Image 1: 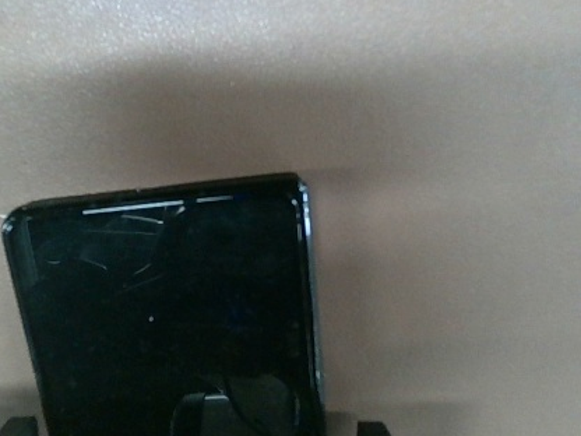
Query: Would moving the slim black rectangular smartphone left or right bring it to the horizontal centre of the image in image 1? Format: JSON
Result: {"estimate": "right"}
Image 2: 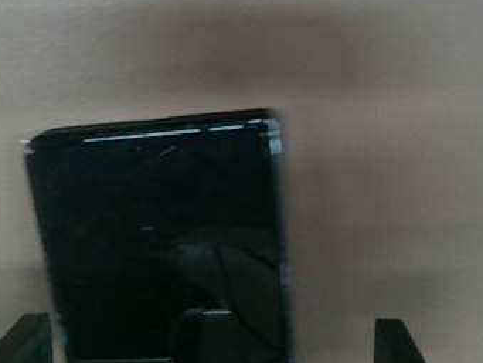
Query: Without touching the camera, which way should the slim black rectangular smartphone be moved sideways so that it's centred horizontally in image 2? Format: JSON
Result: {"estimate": "right"}
